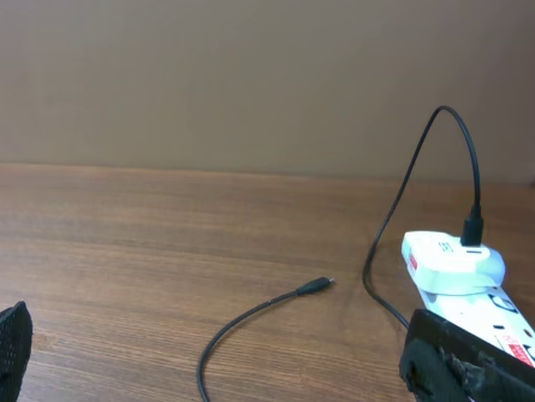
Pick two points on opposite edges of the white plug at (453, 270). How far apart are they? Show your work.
Real span ≈ 5.1 cm
Edges: (453, 236), (453, 294)
Span in the image = 294 - 236 = 58 px
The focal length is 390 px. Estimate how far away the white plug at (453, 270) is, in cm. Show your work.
Distance = focal length · real span / span in the image = 390 · 5.1 / 58 = 34.3 cm
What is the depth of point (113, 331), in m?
0.342
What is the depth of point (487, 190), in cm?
54.4
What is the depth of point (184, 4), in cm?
55.4
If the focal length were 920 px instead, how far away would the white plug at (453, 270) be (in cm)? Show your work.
Distance = focal length · real span / span in the image = 920 · 5.1 / 58 = 80.9 cm
